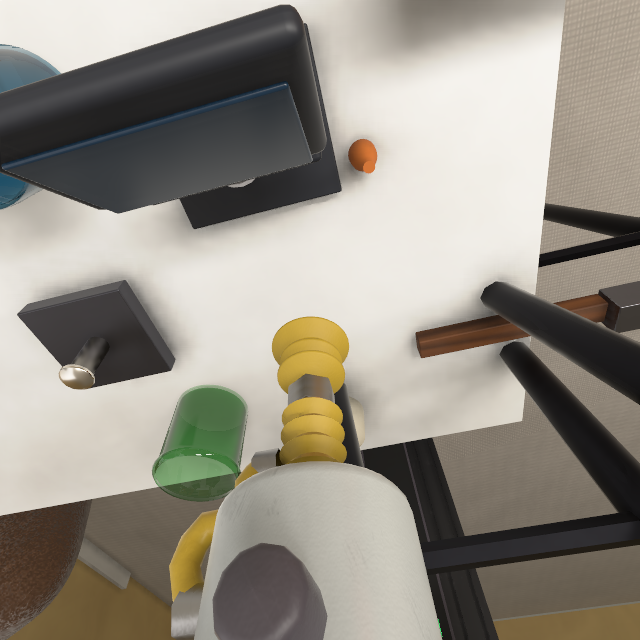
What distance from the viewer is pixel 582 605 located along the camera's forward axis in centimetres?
322.0

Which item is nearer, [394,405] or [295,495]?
[295,495]

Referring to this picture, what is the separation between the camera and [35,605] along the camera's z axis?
0.725 meters

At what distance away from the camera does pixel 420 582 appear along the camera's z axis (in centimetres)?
6.1

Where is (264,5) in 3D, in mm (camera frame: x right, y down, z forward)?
(-42, -240, 294)

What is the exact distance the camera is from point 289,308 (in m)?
0.459

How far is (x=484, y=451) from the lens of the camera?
1.892 metres

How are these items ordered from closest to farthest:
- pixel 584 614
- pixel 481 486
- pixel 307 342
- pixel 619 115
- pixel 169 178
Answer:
1. pixel 307 342
2. pixel 169 178
3. pixel 619 115
4. pixel 481 486
5. pixel 584 614

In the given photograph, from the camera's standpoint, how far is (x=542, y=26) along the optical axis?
0.309 m

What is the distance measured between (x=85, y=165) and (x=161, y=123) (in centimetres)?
4.5

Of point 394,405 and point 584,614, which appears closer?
point 394,405

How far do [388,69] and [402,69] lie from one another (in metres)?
0.012

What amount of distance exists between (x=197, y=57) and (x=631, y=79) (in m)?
1.304

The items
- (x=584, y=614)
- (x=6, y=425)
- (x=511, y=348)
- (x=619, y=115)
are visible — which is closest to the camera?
(x=511, y=348)

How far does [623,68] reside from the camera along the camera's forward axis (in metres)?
0.965

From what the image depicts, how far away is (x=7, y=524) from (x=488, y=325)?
0.988m

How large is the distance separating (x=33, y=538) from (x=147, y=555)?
198.0cm

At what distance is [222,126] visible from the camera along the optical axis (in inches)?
6.23

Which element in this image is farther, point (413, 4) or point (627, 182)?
point (627, 182)

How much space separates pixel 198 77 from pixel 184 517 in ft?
8.019

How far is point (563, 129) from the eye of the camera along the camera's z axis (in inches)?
41.06

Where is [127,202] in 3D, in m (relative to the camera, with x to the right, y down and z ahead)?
(-0.107, -0.065, 0.214)

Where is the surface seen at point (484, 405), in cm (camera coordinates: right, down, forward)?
(24.5, 12.7, 57.5)
